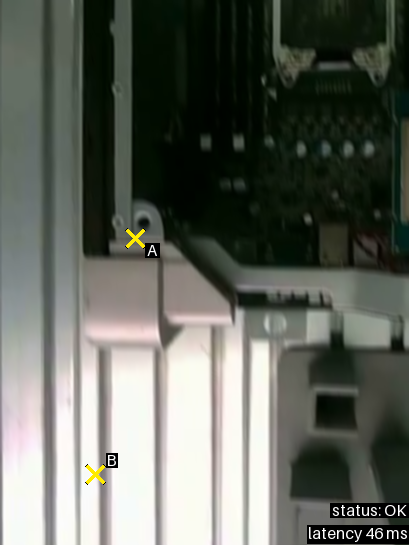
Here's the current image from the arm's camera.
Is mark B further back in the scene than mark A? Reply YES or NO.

YES

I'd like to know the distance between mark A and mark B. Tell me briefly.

roughly 26.1 centimeters

